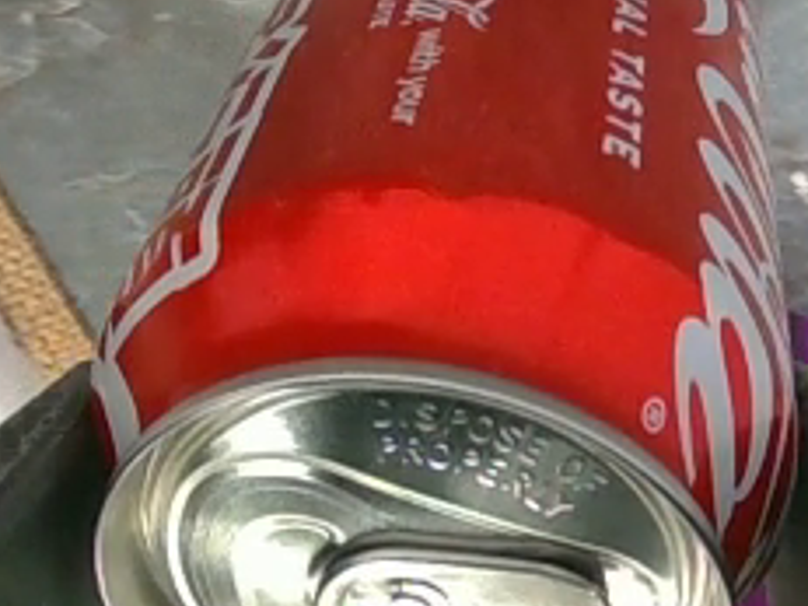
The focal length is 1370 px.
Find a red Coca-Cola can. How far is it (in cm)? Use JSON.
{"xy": [449, 394], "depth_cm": 10.1}
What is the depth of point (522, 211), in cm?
10.7
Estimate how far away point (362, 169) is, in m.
0.110
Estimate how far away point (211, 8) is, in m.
0.213
